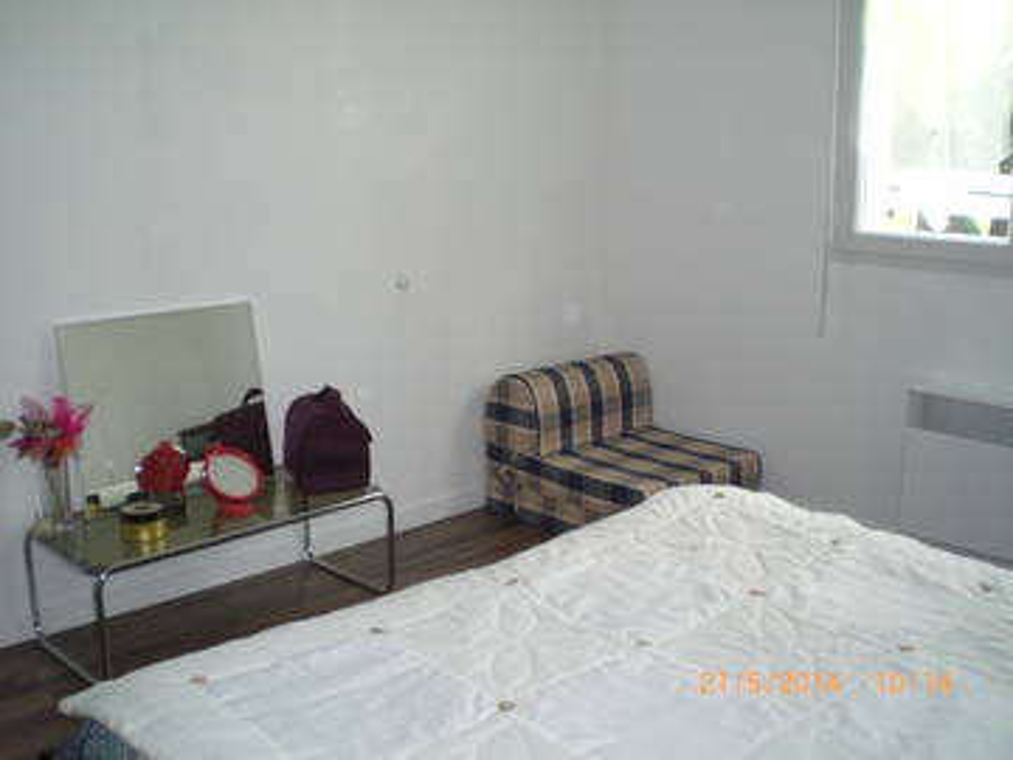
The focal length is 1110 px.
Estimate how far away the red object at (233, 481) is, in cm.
371.6
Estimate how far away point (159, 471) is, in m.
3.900
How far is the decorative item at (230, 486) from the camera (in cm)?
371.6
